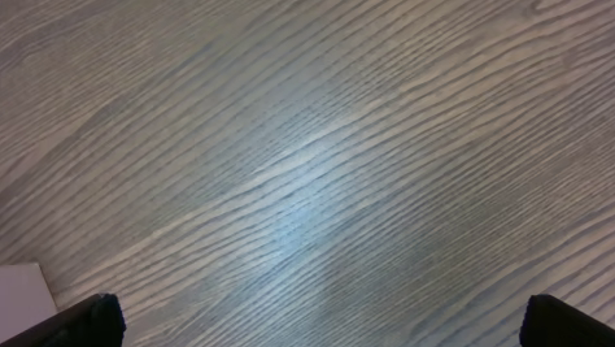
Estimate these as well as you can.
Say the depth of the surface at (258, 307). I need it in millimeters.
That's 333mm.
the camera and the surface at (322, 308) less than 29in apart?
Yes
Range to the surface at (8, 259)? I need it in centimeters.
Roughly 35.9cm.
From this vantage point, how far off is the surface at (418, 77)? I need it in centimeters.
Roughly 34.3cm.
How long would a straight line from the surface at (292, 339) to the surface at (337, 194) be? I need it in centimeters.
Around 11.8cm.
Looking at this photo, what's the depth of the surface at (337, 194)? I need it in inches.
About 13.3in.
